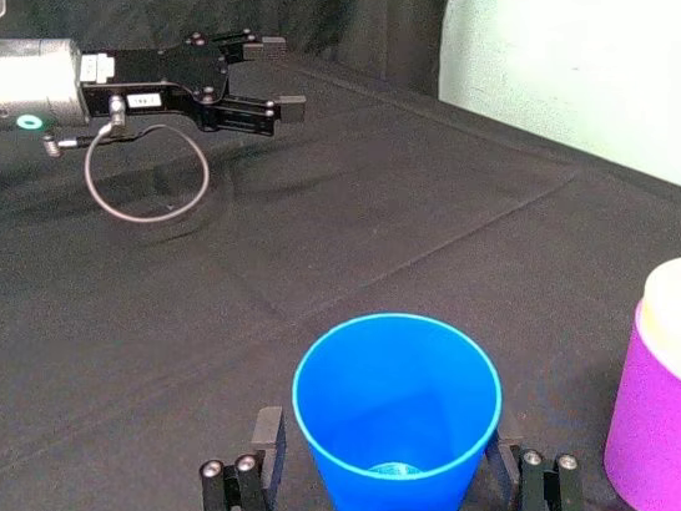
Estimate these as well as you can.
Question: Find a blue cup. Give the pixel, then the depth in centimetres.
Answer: (399, 409), 19.9 cm

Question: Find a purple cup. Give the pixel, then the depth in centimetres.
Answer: (679, 448), 15.9 cm

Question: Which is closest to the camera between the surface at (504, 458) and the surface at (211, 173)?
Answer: surface at (504, 458)

